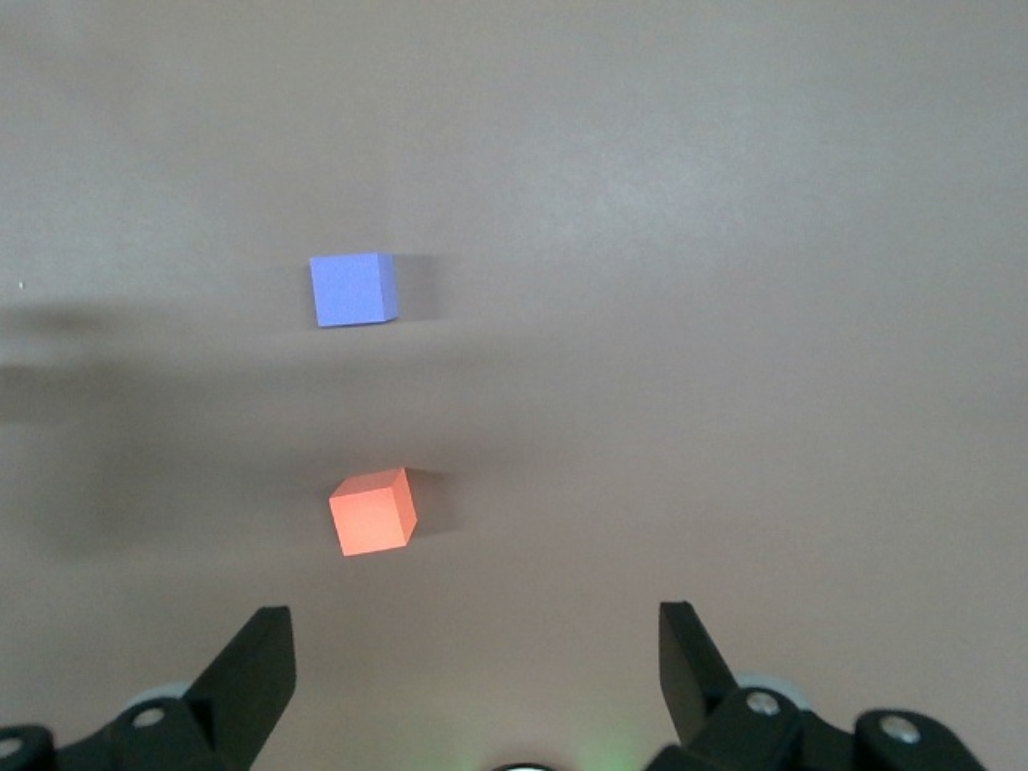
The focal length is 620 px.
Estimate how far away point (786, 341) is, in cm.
59.7
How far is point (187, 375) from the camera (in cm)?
62.0
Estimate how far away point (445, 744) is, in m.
0.706
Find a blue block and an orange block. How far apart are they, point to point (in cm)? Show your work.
Blue block: at (355, 285), depth ~ 53.3 cm
Orange block: at (373, 505), depth ~ 57.9 cm
Difference in the image plane ~ 19.7 cm
Depth difference = 57.9 - 53.3 = 4.6 cm
Distance = sqrt(difference in the image plane**2 + depth difference**2) = sqrt(19.7**2 + 4.6**2) = 20.2 cm
